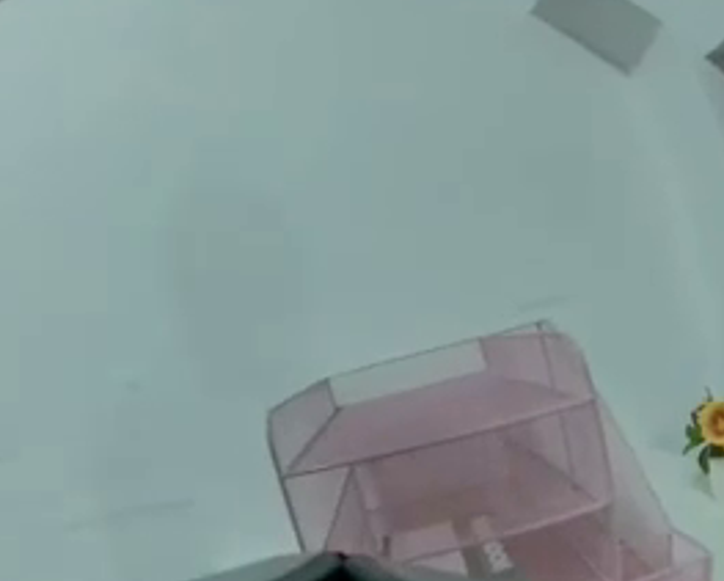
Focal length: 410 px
camera to the spot at pixel (706, 527) distance pls Answer: Around 0.348 m.
camera to the spot at pixel (328, 15) distance pls Answer: Around 0.715 m.
camera to the spot at pixel (42, 177) distance pls Answer: Around 0.652 m.
camera to the spot at pixel (494, 282) distance pls Answer: Around 0.639 m.
camera to the spot at pixel (4, 373) distance pls Answer: Around 0.593 m.
camera to the spot at pixel (251, 384) distance pls Answer: Around 0.609 m.
Checking: how far is the spot at pixel (224, 513) from my camera right now? Answer: Roughly 0.573 m from the viewpoint.
